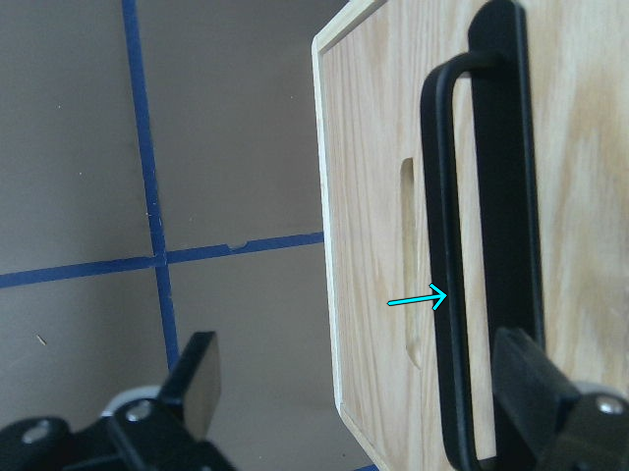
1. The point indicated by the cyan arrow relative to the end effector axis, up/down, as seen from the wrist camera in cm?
Up: 1.3 centimetres
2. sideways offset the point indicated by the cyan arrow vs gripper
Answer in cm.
Right: 3.4 centimetres
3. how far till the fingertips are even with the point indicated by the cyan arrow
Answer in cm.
Around 1.6 centimetres
